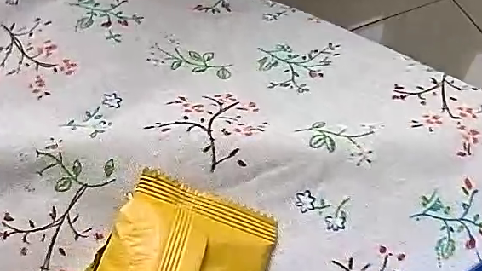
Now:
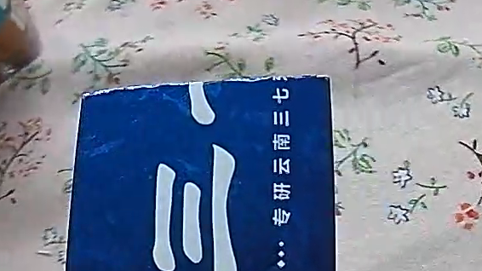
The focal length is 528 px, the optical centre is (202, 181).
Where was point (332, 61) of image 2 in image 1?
[183, 163]
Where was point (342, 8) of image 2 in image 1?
[198, 78]
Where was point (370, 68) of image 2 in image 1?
[229, 170]
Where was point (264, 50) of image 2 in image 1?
[103, 149]
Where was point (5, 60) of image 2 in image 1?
out of view
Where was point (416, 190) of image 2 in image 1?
out of view
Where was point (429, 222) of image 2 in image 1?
out of view
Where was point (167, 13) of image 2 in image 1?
out of view
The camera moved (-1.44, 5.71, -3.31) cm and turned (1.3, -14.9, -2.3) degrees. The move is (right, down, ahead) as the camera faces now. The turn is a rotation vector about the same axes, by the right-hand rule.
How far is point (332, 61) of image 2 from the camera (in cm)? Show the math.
In image 1: (183, 163)
Lens distortion: too large to triangulate
Estimated depth ≈ 24.9 cm
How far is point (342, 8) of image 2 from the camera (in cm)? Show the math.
In image 1: (198, 78)
Lens distortion: too large to triangulate
Estimated depth ≈ 29.3 cm
